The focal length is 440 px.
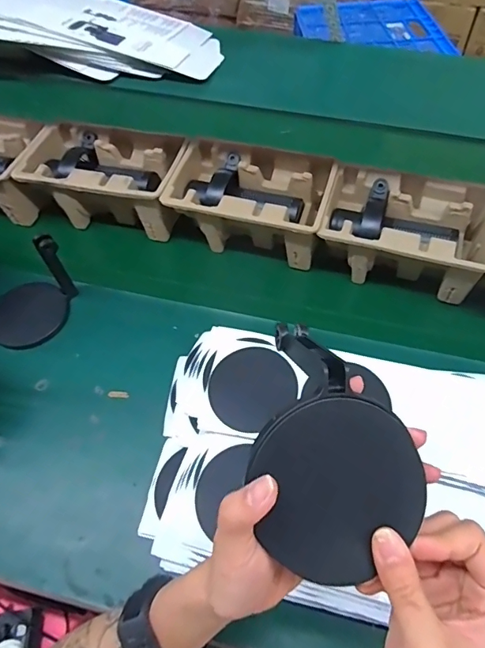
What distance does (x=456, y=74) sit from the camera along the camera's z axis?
0.95 metres

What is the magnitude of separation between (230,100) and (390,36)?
723 millimetres

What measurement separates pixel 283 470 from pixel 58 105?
3.790ft

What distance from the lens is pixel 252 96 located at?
93.1 centimetres

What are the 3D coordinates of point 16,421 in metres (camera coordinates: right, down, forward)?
(-0.264, 0.112, 0.563)

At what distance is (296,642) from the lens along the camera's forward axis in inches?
17.62

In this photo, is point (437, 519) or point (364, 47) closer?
point (437, 519)

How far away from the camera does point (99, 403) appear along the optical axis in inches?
22.05

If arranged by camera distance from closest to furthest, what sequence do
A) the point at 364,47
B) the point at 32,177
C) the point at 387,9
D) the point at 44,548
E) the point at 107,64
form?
the point at 44,548 < the point at 32,177 < the point at 107,64 < the point at 364,47 < the point at 387,9

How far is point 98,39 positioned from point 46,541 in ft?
3.31

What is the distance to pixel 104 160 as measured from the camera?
695mm

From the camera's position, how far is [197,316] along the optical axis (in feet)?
1.99

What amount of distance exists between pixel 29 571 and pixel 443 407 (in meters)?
0.46

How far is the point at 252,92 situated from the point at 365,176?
47.0 centimetres

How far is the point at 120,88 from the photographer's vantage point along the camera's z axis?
1.00 m

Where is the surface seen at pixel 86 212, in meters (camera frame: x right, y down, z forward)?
(-0.244, -0.179, 0.714)

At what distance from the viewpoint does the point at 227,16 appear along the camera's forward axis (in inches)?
69.23

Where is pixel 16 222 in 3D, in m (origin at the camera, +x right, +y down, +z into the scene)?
(-0.361, -0.166, 0.739)

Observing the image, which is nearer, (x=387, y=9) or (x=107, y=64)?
(x=107, y=64)

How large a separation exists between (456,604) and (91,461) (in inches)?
15.74

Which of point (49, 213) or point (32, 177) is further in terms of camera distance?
point (49, 213)

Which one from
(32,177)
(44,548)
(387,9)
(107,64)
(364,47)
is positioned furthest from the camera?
(387,9)

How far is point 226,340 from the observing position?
520mm
